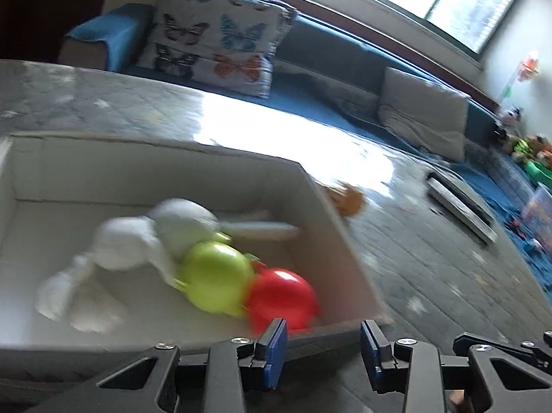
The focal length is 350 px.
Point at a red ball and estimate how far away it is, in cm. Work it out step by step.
Pixel: (282, 297)
Edge pixels: (244, 300), (317, 298)
Size in pixels = √((317 - 244)² + (300 - 298)²) = 73 px
True size ≈ 5.2 cm
Depth = focal length · true size / size in pixels = 350 · 5.2 / 73 = 24.9 cm
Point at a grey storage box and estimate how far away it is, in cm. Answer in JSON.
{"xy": [342, 240], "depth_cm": 27.2}
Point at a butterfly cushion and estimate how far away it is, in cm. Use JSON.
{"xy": [216, 41], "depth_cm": 126.7}
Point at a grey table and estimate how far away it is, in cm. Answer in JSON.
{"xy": [439, 271], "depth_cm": 43.4}
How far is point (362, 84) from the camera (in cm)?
183.0
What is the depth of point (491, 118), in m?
2.126
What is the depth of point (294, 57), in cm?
163.7
